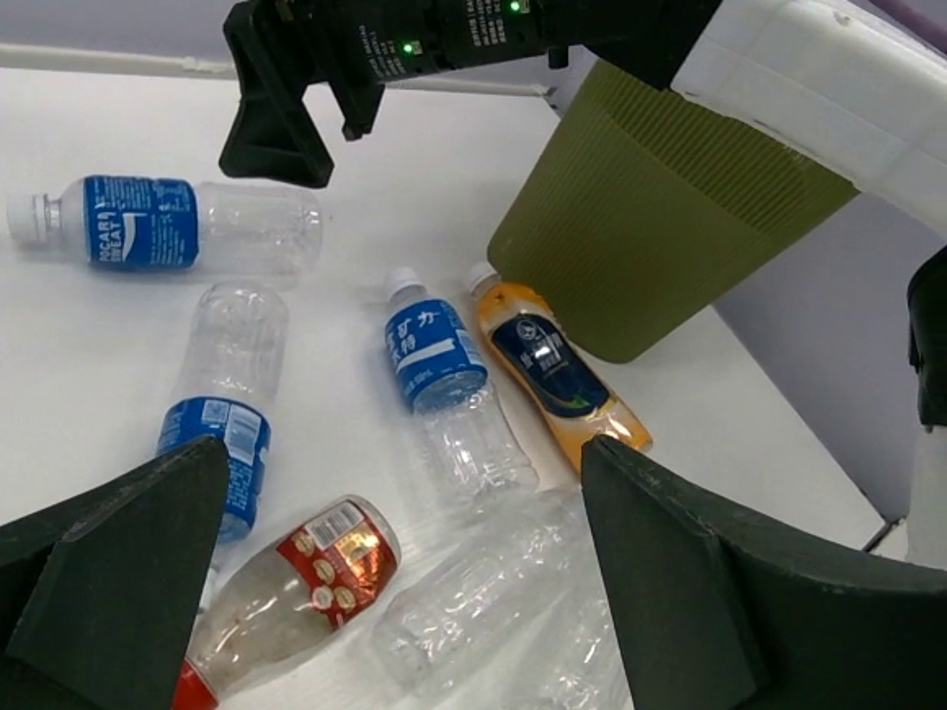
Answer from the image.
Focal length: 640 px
Were the photo printed and hung upside down on a wall, which of the blue-labelled bottle at column 226, row 387 or the red cap at column 193, row 702 would be seen nearer the ceiling?
a. the red cap
b. the blue-labelled bottle
Answer: a
Cutting away the image from the bottom up, is the red cap at column 193, row 702 gone before the blue-labelled bottle at column 226, row 387?
a. yes
b. no
Answer: a
To slide the red cap at column 193, row 702 until it touches the orange bottle at column 582, row 408, which way, left or right, must the red cap at column 193, row 702 be pushed as seen in the image?
a. right
b. left
Answer: a
In a horizontally flipped, selfie-style version of this photo, is the blue-labelled bottle at column 226, row 387 on the left or right?
a. right
b. left
Answer: a
Sorting items by how far they are from the camera, farthest first, does the red cap at column 193, row 702 come after the orange bottle at column 582, row 408?
a. no
b. yes
Answer: b
In this photo, which edge of the red cap at column 193, row 702 faces toward the orange bottle at column 582, row 408: right or left?
a. right
b. left
Answer: a
